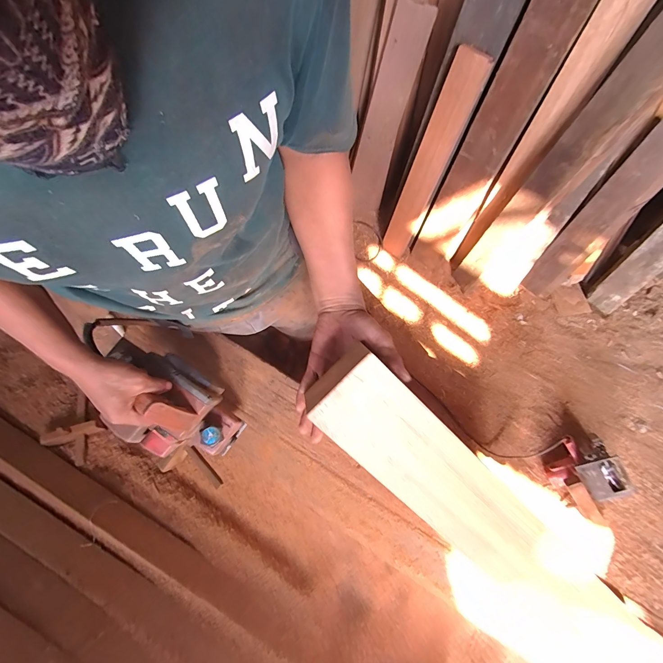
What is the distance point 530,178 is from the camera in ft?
3.587

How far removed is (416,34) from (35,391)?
1.576 metres

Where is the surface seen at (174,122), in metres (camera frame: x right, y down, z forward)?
(-0.098, -0.131, 0.205)

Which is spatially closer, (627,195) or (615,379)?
(627,195)

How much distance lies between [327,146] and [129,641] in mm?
966

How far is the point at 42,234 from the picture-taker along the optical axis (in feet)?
0.769

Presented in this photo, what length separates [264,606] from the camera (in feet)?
2.459

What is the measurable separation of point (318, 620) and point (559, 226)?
1445 mm

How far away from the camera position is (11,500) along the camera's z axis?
0.756 metres

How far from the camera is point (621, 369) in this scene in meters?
1.399

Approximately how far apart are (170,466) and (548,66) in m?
1.498

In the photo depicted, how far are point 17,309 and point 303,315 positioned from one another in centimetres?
47.2

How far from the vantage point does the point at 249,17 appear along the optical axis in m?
0.186

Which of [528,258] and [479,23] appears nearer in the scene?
[479,23]

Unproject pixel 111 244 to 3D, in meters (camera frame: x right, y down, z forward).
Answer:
(-0.178, -0.071, 0.266)

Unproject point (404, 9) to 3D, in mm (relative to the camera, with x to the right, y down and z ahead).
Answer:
(229, -1007, 1022)

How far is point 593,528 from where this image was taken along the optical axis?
1.209m

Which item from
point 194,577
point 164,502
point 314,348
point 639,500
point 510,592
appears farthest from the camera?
point 639,500

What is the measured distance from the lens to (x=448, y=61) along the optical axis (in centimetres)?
100.9

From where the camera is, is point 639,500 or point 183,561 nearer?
point 183,561

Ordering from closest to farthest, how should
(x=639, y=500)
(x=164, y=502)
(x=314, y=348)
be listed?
(x=314, y=348)
(x=164, y=502)
(x=639, y=500)

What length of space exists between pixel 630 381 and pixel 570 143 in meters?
1.056

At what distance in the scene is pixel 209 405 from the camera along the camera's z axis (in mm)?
589
